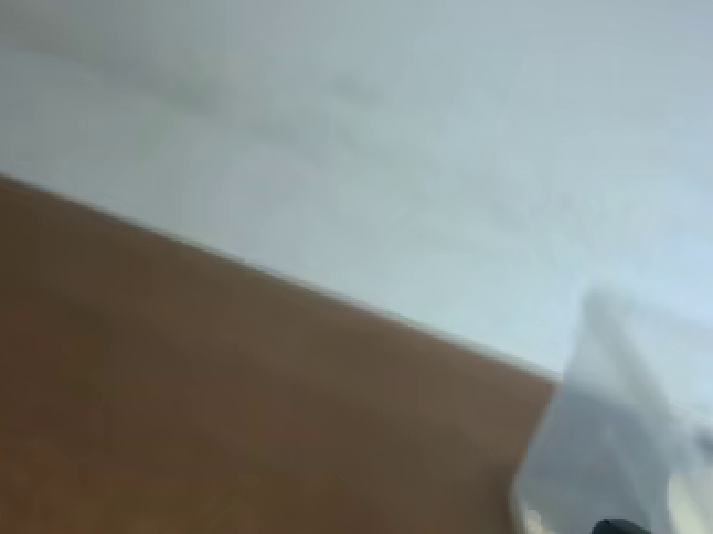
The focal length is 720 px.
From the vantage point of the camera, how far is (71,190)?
60.9 centimetres

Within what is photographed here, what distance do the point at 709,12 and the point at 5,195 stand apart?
54.2 centimetres

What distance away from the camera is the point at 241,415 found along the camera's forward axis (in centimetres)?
42.7

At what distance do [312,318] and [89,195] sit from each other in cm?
22.7

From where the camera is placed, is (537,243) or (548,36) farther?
(537,243)

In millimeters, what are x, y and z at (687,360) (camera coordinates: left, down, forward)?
(-191, 56, 448)

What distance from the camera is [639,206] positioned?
23.21 inches

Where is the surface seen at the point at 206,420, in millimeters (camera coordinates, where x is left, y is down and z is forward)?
(88, 90, 409)

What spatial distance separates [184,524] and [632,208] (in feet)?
1.391

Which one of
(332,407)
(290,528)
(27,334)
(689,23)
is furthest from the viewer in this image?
(689,23)

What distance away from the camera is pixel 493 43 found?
548 mm

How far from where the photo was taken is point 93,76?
1.874 ft

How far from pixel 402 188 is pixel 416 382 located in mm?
158

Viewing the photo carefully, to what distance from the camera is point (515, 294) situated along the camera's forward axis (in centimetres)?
62.5

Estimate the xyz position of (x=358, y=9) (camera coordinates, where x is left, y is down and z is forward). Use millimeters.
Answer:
(1, -189, 544)

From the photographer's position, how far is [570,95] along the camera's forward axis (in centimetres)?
56.0

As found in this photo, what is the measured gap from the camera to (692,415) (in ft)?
1.518

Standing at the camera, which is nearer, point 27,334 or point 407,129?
point 27,334

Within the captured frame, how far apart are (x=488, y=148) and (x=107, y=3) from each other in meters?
0.318

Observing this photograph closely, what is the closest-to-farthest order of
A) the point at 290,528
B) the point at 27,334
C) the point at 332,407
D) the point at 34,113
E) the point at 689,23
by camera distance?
the point at 290,528
the point at 27,334
the point at 332,407
the point at 689,23
the point at 34,113

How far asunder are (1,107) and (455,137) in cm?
38.0

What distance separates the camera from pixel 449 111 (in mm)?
569
